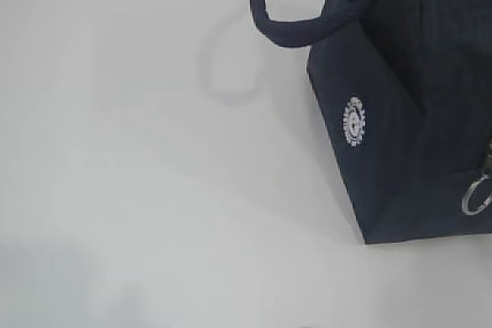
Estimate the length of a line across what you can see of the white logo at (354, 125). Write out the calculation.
True size ≈ 3.5 cm
Edge pixels: (354, 97), (354, 146)
Apparent size = 146 − 97 = 49 px
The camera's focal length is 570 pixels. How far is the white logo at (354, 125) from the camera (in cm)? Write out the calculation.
Depth = focal length × true size ÷ apparent size = 570 × 3.5 ÷ 49 = 40.7 cm
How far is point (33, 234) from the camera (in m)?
0.451
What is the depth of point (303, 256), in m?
0.417
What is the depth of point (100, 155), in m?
0.498
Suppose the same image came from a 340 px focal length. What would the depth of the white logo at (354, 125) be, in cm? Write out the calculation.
Depth = focal length × true size ÷ apparent size = 340 × 3.5 ÷ 49 = 24.3 cm
